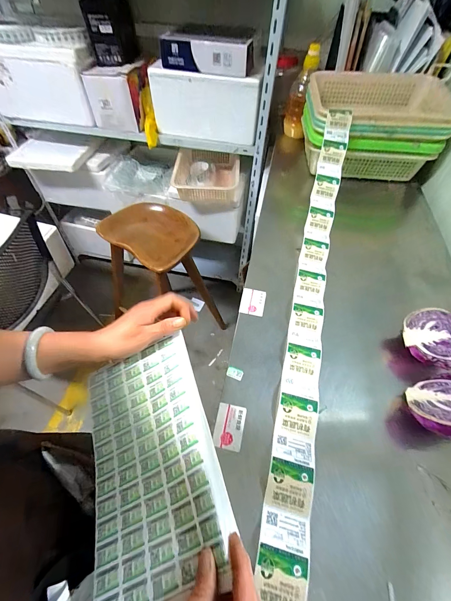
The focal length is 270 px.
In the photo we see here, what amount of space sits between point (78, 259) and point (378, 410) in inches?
74.93

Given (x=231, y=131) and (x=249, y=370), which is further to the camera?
(x=231, y=131)

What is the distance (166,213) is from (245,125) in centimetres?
43.5

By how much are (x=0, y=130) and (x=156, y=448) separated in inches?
63.54

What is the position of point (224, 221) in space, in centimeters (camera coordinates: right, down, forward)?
(-0.5, -39.5, 136.6)

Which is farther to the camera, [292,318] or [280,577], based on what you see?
[292,318]

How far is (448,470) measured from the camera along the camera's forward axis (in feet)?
1.21

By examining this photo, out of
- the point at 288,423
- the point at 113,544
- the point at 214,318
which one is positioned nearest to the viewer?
the point at 113,544

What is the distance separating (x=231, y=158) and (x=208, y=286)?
0.84m

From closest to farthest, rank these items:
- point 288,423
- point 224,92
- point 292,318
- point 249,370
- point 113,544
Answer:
point 113,544 → point 288,423 → point 249,370 → point 292,318 → point 224,92

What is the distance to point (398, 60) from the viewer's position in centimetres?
78.0

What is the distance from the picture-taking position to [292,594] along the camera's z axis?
0.29 meters

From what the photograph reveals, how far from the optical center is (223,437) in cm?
38.7

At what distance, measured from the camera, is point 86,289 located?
5.743ft

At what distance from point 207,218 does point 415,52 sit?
91.7 centimetres

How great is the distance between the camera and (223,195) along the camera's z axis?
3.547ft

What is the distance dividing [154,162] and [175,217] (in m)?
0.46

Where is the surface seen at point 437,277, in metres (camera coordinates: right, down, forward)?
(0.429, -0.047, 0.554)

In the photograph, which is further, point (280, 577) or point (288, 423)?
point (288, 423)

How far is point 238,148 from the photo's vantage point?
3.507 feet

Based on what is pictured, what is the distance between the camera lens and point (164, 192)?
1.17m

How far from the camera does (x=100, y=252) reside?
1.75 metres

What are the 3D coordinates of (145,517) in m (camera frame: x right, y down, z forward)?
(-0.082, 0.224, 0.282)
